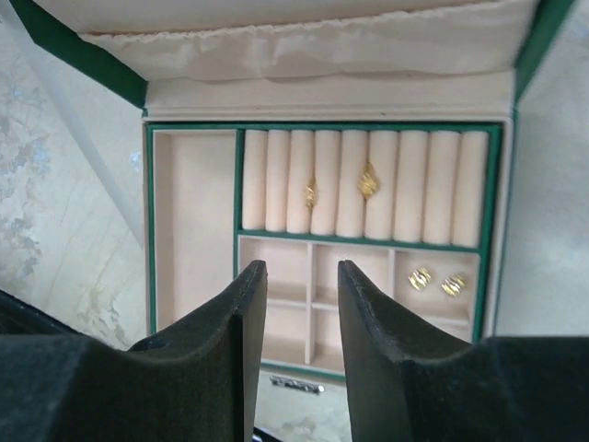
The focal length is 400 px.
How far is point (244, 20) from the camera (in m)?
0.18
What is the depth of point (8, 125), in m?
0.38
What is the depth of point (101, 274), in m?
0.37
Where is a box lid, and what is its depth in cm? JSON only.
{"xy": [136, 43], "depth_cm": 20.4}
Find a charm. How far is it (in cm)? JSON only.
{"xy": [367, 183], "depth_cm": 22.8}
